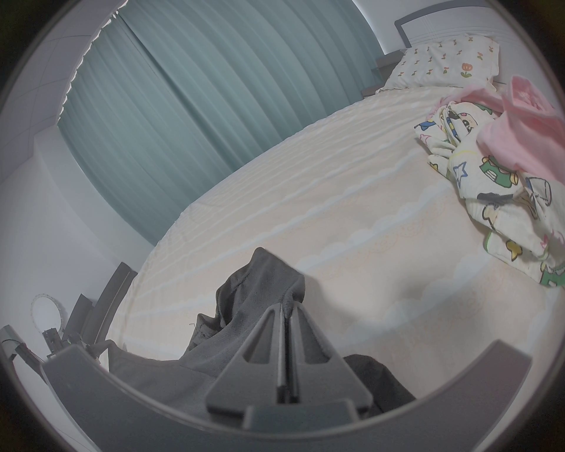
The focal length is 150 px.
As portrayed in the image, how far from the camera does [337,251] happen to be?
139 millimetres

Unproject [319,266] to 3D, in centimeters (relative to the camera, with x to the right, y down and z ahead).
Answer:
(3.4, 3.7, 13.9)

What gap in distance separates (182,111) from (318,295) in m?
1.476

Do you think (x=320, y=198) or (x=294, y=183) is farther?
(x=294, y=183)

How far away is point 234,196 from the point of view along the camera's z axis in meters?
0.484

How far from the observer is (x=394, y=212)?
13.0cm

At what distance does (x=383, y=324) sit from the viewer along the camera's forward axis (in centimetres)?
7.8

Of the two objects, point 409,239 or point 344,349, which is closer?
point 344,349

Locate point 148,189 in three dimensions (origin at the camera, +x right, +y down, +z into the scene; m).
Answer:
(-1.448, -0.396, 1.281)

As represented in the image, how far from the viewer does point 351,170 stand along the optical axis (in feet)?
0.723

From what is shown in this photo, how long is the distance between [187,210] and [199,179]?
0.442 m

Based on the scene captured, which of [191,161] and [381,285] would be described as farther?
[191,161]

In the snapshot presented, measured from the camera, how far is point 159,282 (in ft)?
1.147

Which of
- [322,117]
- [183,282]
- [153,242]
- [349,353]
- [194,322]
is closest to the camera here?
[349,353]

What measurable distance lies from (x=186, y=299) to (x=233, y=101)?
1.251m

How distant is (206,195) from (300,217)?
89.9cm

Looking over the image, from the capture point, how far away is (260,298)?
140 mm

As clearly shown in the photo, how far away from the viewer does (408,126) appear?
0.716 feet

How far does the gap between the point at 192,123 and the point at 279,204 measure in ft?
4.144

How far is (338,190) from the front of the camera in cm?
20.4

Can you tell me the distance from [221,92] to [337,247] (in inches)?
51.71

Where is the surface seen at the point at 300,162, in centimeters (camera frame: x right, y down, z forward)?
(4.4, -15.9, 36.4)

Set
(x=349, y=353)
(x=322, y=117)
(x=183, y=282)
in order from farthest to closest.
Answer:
1. (x=322, y=117)
2. (x=183, y=282)
3. (x=349, y=353)
